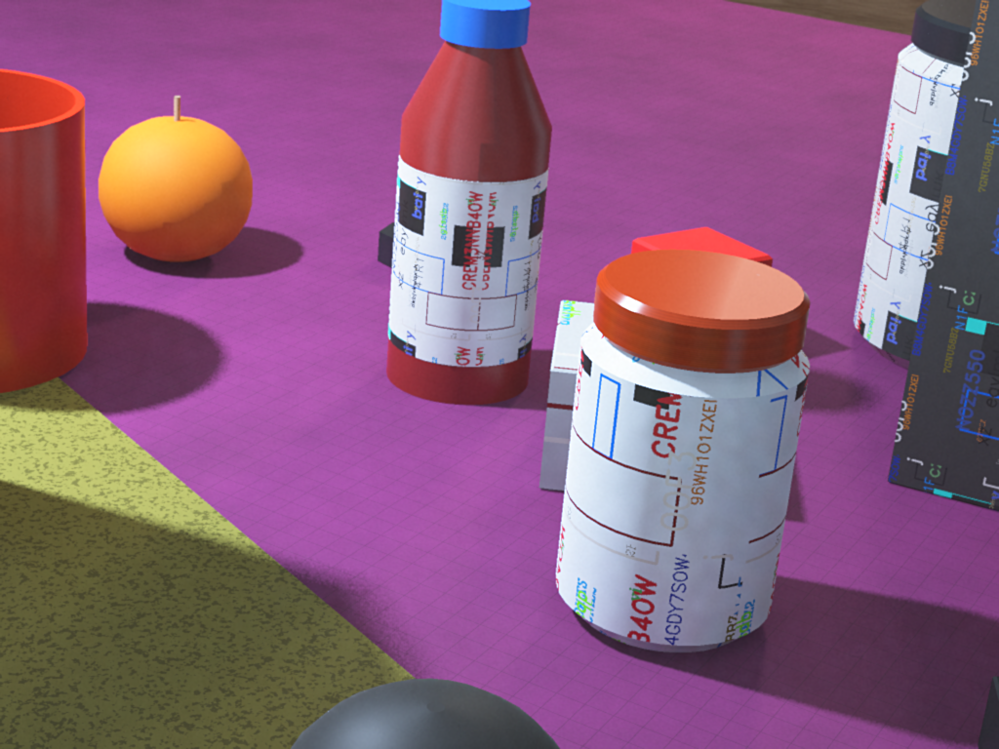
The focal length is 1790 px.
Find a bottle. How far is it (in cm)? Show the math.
Location: (469, 213)
Edge pixels: (397, 196), (544, 206)
Size in pixels = √((544 − 397)² + (206 − 196)²) = 147 px
Real size ≈ 5.1 cm
Depth = focal length × real size / size in pixels = 1790 × 5.1 / 147 = 62.1 cm
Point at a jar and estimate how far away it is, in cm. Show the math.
Location: (682, 448)
Edge pixels: (663, 650), (706, 252)
Size in pixels = √((706 − 663)² + (650 − 252)²) = 400 px
Real size ≈ 11.1 cm
Depth = focal length × real size / size in pixels = 1790 × 11.1 / 400 = 49.7 cm
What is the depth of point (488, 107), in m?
0.60
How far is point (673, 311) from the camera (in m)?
0.46
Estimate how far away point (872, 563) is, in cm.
55.5
